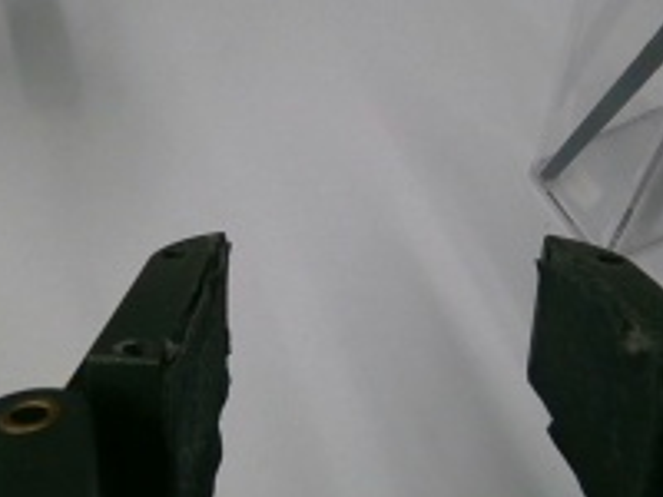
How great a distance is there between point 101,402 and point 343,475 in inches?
5.32

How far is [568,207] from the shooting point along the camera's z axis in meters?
0.226

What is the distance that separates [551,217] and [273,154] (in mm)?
96

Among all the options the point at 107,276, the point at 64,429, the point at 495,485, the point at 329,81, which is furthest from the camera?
the point at 329,81

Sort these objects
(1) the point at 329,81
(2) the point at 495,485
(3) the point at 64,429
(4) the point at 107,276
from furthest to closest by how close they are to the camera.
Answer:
(1) the point at 329,81, (4) the point at 107,276, (2) the point at 495,485, (3) the point at 64,429

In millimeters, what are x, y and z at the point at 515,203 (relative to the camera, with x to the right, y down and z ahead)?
(59, -14, 234)

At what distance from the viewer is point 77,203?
9.84 inches

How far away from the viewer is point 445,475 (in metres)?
0.194

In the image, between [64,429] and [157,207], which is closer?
[64,429]

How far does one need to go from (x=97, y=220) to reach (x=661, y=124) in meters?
0.176

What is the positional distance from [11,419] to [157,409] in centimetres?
1.4

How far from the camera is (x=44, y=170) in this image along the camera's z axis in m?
0.259

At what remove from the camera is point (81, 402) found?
0.231 ft

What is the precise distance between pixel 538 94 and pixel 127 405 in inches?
8.58

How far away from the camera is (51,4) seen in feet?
0.997

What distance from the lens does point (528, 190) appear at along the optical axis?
23.6cm

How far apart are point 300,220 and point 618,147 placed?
0.327 ft

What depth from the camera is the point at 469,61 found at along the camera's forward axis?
26.7 centimetres

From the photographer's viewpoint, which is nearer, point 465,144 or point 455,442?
point 455,442

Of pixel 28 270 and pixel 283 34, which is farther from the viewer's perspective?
pixel 283 34

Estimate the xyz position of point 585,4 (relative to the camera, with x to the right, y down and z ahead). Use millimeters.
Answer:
(62, -59, 175)

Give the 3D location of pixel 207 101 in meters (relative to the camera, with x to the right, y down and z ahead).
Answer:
(-0.047, -0.055, 0.268)

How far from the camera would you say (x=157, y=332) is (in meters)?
0.076
